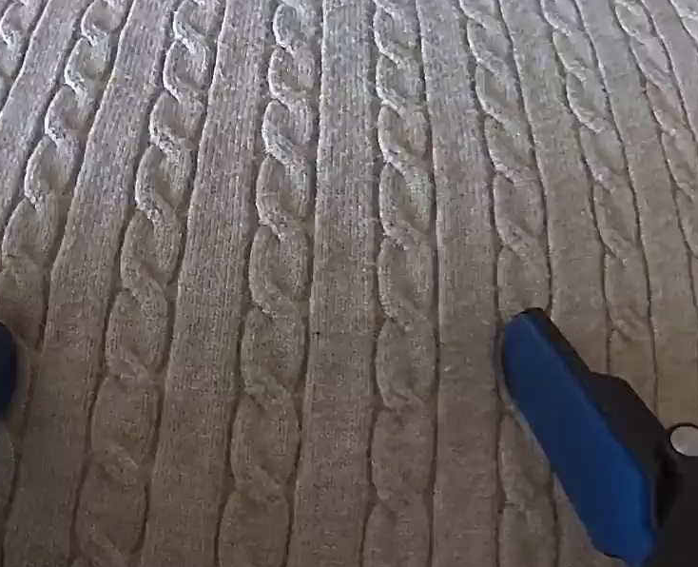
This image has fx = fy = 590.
depth at pixel (415, 373) (cm) ... 11.6
camera-to-pixel (257, 443) distance (cm) ... 10.4
Distance (pixel (463, 511), pixel (566, 307)) (cm) ... 4.9
camera range to pixel (651, 435) (cm) ... 7.4
pixel (236, 324) distance from pixel (358, 273) (cm) ... 2.7
pixel (236, 324) distance from lens (cm) ... 11.2
depth to pixel (358, 273) (cm) ... 12.0
